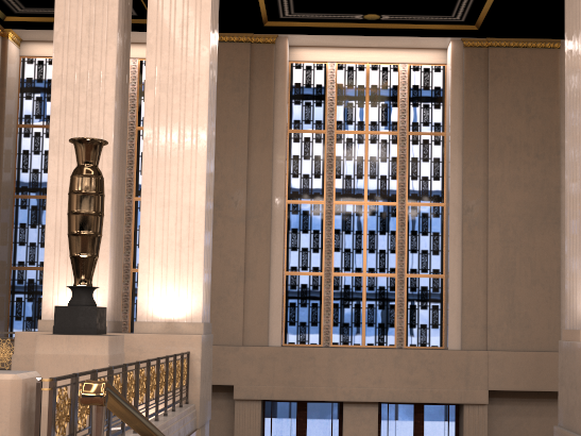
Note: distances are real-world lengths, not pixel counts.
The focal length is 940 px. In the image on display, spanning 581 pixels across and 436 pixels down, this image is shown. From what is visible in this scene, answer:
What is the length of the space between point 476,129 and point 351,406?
216 inches

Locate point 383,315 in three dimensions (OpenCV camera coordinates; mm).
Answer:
(1736, 1806, 17257)

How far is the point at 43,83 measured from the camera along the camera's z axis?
59.0 ft

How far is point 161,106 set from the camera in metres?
10.3

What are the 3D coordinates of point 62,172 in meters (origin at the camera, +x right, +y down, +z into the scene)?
(-2.47, -0.48, 10.26)

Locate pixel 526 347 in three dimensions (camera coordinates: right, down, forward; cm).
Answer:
(420, 230, 1644)

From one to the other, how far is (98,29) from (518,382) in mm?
9617

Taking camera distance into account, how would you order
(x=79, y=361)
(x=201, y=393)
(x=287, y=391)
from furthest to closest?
(x=287, y=391) → (x=201, y=393) → (x=79, y=361)

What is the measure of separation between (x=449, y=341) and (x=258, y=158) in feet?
15.6

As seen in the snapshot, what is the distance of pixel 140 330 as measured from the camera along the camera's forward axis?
10.0m

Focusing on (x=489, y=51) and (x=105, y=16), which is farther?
(x=489, y=51)

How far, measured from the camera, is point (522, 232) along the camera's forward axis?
16.7 metres

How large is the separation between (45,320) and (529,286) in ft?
31.1

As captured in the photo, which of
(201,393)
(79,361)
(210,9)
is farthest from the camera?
(210,9)

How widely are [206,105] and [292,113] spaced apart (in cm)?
756

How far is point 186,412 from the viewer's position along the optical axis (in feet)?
29.5

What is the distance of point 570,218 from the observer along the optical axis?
10446 mm

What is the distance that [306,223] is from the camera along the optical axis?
689 inches

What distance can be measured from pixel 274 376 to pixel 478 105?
6.12 metres

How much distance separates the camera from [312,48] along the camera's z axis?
17835 mm

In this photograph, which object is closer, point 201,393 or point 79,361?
point 79,361

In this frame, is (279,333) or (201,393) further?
(279,333)

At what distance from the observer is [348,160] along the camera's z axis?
17.6 metres
